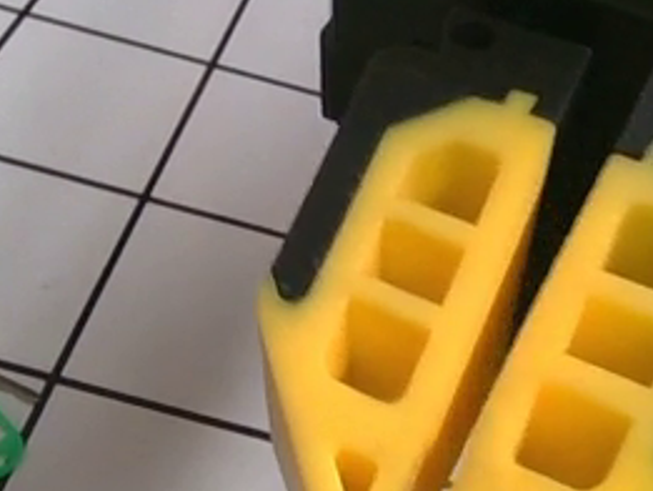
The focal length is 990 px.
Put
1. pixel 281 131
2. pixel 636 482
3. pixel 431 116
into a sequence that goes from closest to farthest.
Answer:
pixel 636 482 → pixel 431 116 → pixel 281 131

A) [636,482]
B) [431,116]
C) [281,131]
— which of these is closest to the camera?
[636,482]

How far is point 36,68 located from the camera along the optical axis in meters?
0.488

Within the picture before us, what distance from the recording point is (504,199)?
11.8 cm

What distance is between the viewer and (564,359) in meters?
0.109

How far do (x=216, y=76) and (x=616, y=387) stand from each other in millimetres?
421

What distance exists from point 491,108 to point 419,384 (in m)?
0.037

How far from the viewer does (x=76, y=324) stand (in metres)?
0.395

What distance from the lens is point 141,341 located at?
0.394m

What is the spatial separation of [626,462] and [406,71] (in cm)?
5.6

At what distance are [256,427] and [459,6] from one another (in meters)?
0.262

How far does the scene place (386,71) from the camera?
0.420 feet

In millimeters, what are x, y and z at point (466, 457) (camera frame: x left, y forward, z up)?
(-15, 107, -23)

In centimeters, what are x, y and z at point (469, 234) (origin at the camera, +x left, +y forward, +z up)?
(-1.7, 11.7, 0.1)

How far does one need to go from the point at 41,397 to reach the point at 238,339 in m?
0.078

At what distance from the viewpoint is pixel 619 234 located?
115 millimetres

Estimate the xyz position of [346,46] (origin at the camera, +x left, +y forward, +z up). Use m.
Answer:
(-0.003, 0.155, 0.031)

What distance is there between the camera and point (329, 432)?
0.110 metres

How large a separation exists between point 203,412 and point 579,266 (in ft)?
0.923

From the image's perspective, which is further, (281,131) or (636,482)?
(281,131)

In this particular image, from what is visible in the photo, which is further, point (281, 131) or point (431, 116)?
point (281, 131)

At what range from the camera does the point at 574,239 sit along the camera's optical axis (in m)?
0.115

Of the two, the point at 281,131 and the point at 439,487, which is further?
the point at 281,131
